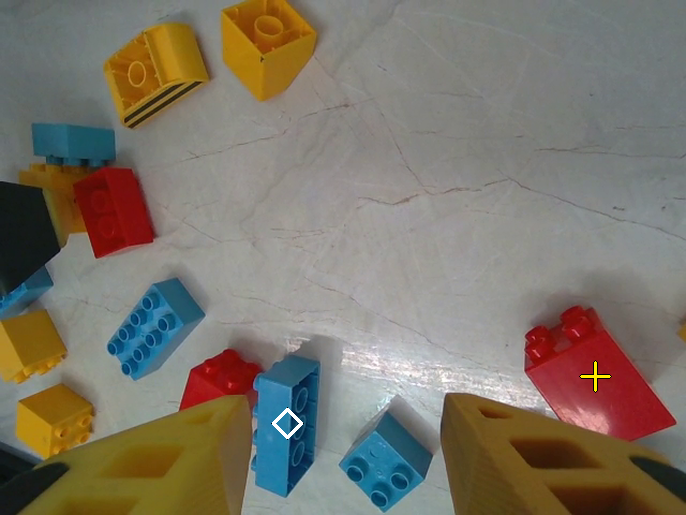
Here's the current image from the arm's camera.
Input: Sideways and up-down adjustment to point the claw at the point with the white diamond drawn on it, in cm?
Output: Translate 2.7 centimetres to the left and 9.1 centimetres down.
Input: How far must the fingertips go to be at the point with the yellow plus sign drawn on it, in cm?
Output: It's 10.5 centimetres.
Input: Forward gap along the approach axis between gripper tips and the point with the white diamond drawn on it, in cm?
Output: Approximately 8.2 centimetres.
